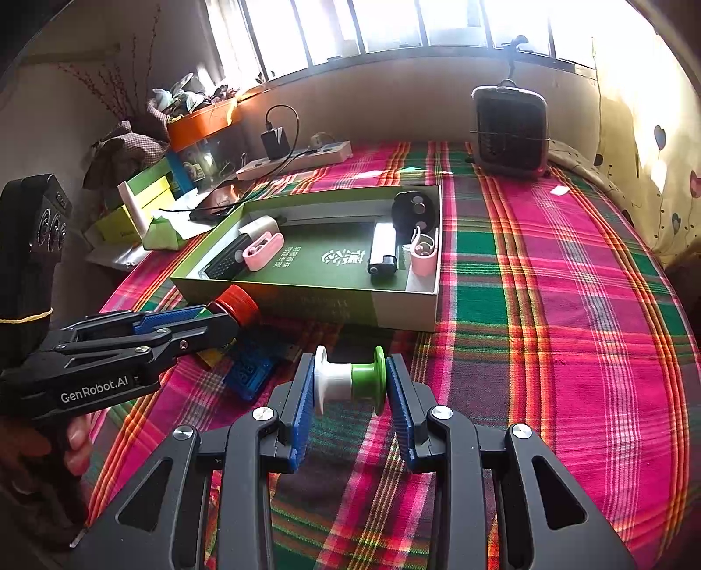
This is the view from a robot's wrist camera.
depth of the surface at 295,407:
8.0 cm
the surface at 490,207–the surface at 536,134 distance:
14.9 cm
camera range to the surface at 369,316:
17.2 cm
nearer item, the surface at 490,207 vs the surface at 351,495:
The surface at 351,495
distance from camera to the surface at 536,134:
24.5 cm
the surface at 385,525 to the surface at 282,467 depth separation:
2.9 cm
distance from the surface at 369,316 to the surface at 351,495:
10.8 cm
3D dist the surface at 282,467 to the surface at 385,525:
7.6 cm
